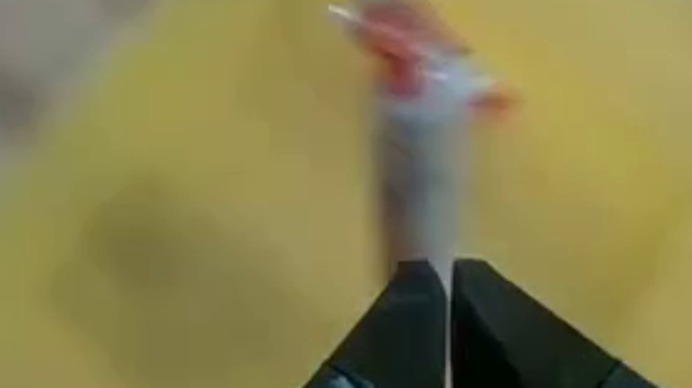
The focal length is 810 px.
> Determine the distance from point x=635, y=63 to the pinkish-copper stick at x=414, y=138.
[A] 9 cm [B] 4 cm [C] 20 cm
[A] 9 cm
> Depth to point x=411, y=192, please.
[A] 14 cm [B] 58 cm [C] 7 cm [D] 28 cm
[D] 28 cm
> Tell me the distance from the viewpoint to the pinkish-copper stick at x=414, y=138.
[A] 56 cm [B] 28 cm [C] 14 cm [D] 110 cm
[B] 28 cm
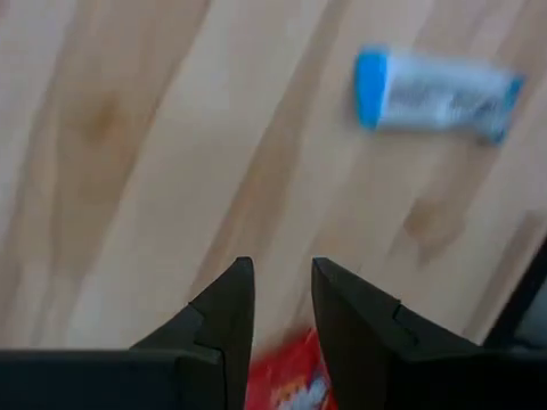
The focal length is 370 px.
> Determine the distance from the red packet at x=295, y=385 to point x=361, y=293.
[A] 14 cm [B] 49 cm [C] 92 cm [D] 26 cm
[A] 14 cm
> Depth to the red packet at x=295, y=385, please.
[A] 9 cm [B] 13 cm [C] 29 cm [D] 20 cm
[D] 20 cm
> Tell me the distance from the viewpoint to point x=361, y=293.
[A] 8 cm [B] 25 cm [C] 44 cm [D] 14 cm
[A] 8 cm
